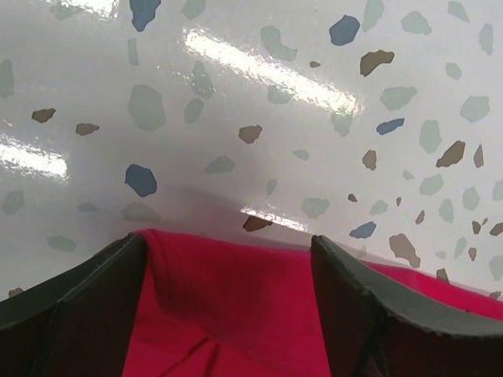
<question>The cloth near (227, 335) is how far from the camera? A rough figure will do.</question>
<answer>178 mm</answer>
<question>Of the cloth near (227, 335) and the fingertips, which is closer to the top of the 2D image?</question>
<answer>the fingertips</answer>
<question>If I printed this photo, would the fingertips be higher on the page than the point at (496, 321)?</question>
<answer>yes</answer>
